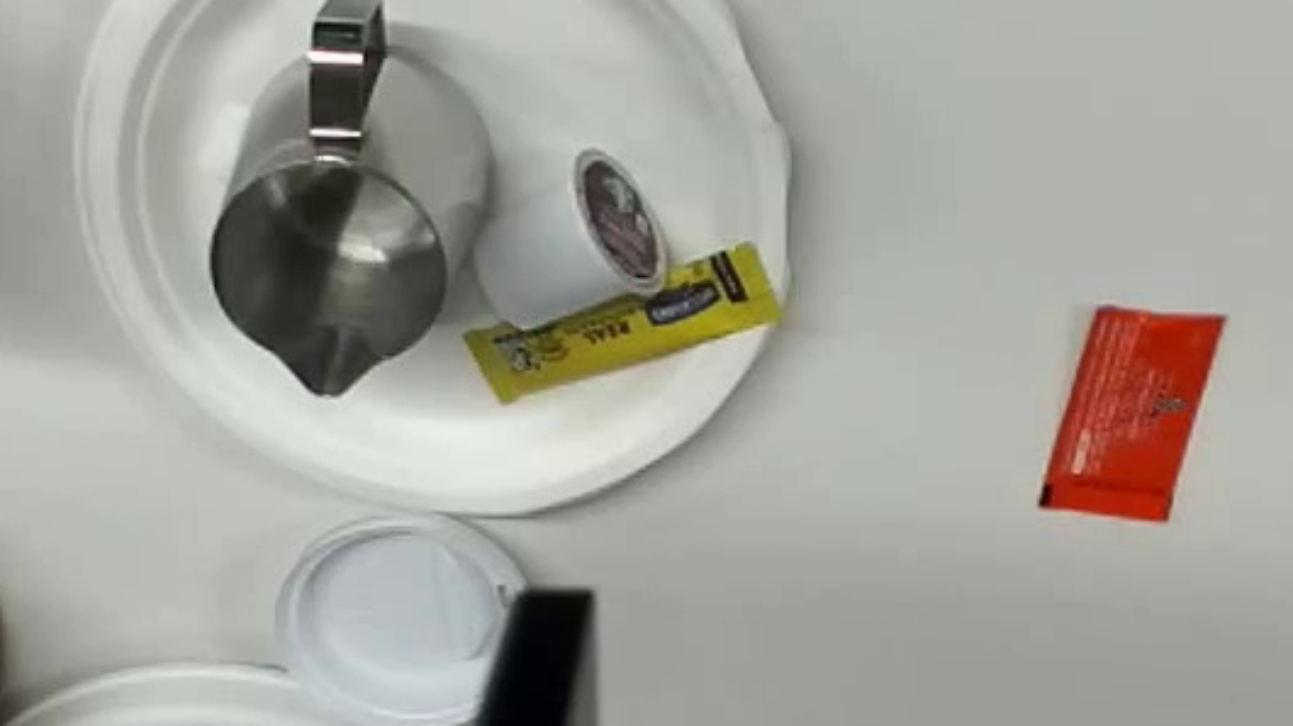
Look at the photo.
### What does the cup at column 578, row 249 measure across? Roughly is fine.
4 centimeters

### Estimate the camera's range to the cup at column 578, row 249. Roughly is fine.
54 centimeters

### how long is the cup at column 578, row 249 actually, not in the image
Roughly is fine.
6 centimeters

